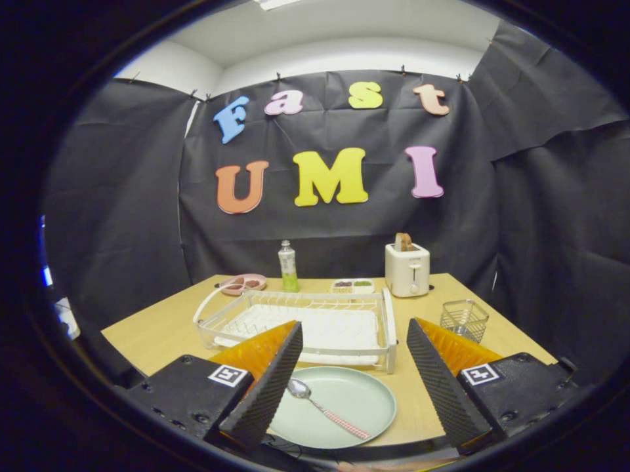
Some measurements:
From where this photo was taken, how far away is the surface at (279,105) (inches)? It's roughly 38.6 in from the lens.
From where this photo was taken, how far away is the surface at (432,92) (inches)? It's roughly 32.2 in from the lens.
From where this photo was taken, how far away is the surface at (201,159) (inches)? It's roughly 40.8 in from the lens.
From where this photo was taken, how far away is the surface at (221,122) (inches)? It's roughly 40.5 in from the lens.
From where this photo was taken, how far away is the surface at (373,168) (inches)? It's roughly 37.0 in from the lens.
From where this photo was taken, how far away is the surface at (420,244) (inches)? It's roughly 36.7 in from the lens.
